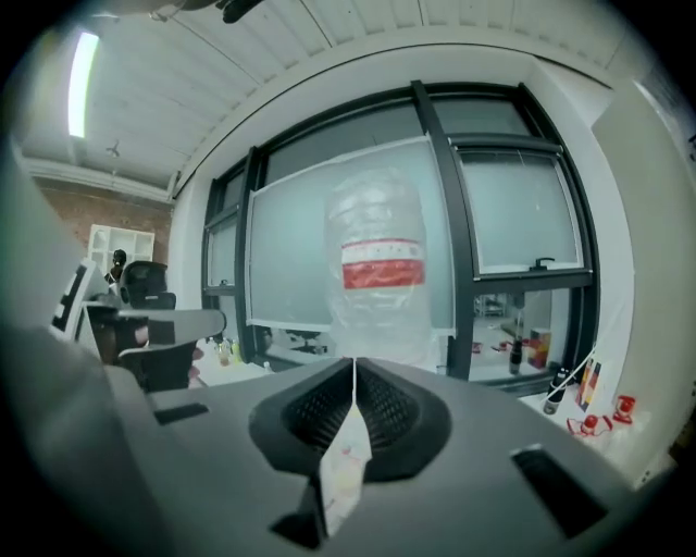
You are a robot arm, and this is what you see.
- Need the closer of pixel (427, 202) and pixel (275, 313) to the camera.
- pixel (427, 202)
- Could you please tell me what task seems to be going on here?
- The gripper seems to be holding a thin, pale piece of material in front of a large clear plastic container, though the exact goal isn't clear.
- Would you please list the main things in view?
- In view are a gripper, a thin pale piece of material, a large clear plastic container with a red and white label, dark-framed windows, an office chair, white shelving, a ceiling light, a dark bottle and some small red items.
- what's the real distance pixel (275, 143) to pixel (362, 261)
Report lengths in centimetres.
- 180 cm
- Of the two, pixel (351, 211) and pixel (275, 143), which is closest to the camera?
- pixel (351, 211)
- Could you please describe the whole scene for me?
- This is a fisheye view of an indoor room, with a gripper in the foreground whose dark fingers are closed around a thin, pale piece of material. Beyond it stands a large clear plastic container with a red and white label, in front of dark-framed windows with pale coverings. A dark office chair and white shelving are on the left, and some small red items are on the right.
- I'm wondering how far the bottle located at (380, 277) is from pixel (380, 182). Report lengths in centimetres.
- 21 cm
